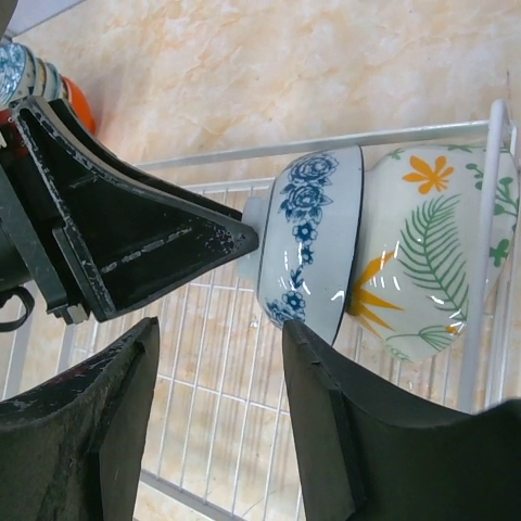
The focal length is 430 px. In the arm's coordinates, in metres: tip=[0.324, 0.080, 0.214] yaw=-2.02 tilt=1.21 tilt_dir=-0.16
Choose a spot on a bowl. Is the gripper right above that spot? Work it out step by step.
Bowl: at (305, 221)
Going straight down, the gripper lands at: (392, 345)
Offset right in the picture ≈ 0.006 m (measured parallel to the ground, though from here the point appears left of the landing spot)
Offset up in the picture ≈ 0.052 m
Picture right, in the arm's axes = (cos(yaw), sin(yaw)) = (cos(-2.02), sin(-2.02)) = (-0.434, -0.901)
Picture up, in the arm's axes = (-sin(yaw), cos(yaw)) = (0.901, -0.434)
Move = offset right · picture right + offset up · picture up = 0.006 · (-0.434, -0.901) + 0.052 · (0.901, -0.434) = (0.044, -0.028) m
Target = tip + move = (0.324, 0.080) + (0.044, -0.028) = (0.368, 0.052) m
Length of the move = √(0.044² + (-0.028)²) = 0.052 m
Lined up (within 0.02 m)? 0.052 ≥ 0.02, so no
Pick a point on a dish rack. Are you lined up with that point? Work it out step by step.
Dish rack: at (218, 456)
Going straight down, the gripper lands at: (392, 345)
Offset right in the picture ≈ -0.163 m
Offset up in the picture ≈ -0.094 m
Picture right, in the arm's axes = (cos(yaw), sin(yaw)) = (cos(-2.02), sin(-2.02)) = (-0.434, -0.901)
Picture up, in the arm's axes = (-sin(yaw), cos(yaw)) = (0.901, -0.434)
Move = offset right · picture right + offset up · picture up = -0.163 · (-0.434, -0.901) + (-0.094) · (0.901, -0.434) = (-0.014, 0.188) m
Target = tip + move = (0.324, 0.080) + (-0.014, 0.188) = (0.310, 0.268) m
Length of the move = √((-0.014)² + 0.188²) = 0.189 m
Lined up (within 0.02 m)? 0.189 ≥ 0.02, so no
